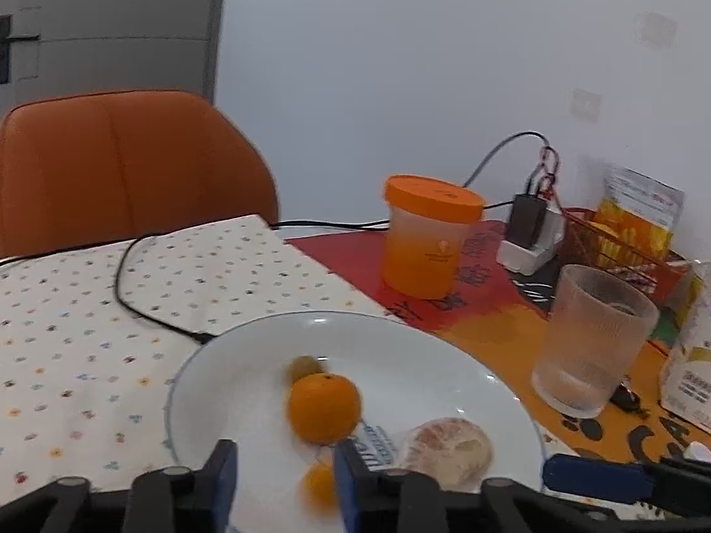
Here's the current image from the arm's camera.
Q: If the photo is trimmed a little at a time from the bottom, which of the orange-lidded jar or the larger orange at (323, 408) gets cut off first?
A: the larger orange
Q: If one person said the orange-lidded jar is left of the larger orange at (323, 408) and another said the larger orange at (323, 408) is left of the orange-lidded jar, which claim would be wrong, the first claim or the second claim?
A: the first claim
Q: In a camera coordinate system whose z axis points into the scene, would the larger orange at (323, 408) sit at a higher z than the orange-lidded jar?
A: no
Q: Which way, left or right, would the orange-lidded jar travel in the picture if someone kicked it straight at the larger orange at (323, 408)?
A: left
Q: Considering only the larger orange at (323, 408) and the orange-lidded jar, is the larger orange at (323, 408) in the background or the foreground?
A: the foreground
